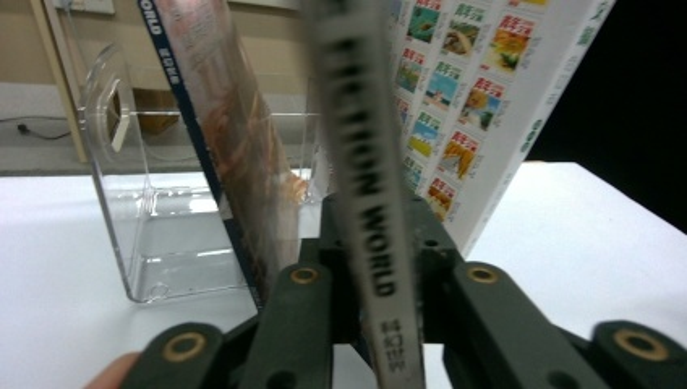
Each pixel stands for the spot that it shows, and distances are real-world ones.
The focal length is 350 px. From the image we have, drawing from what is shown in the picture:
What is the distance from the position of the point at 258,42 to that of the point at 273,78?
0.503ft

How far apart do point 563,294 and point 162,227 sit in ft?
1.23

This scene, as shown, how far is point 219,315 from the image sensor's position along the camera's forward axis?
0.25m

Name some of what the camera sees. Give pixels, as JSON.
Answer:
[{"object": "clear rack", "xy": [146, 235]}]

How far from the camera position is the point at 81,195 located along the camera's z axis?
0.34 m

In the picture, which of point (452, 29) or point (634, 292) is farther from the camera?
point (634, 292)

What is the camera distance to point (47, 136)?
1.55m

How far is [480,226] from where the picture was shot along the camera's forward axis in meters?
0.24

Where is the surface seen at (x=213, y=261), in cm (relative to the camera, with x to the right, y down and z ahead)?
(-10.8, 5.5, 29.1)

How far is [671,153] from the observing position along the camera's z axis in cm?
98.2

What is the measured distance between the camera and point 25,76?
4.012ft

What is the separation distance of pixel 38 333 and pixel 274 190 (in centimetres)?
17.4

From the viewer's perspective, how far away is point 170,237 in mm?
307

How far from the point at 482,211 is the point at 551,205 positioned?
0.29m

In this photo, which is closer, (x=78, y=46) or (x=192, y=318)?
(x=192, y=318)

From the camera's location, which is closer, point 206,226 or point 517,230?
point 206,226

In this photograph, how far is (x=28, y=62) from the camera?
120.0 centimetres

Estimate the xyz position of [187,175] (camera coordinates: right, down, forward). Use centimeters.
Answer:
(-17.1, -2.1, 38.5)
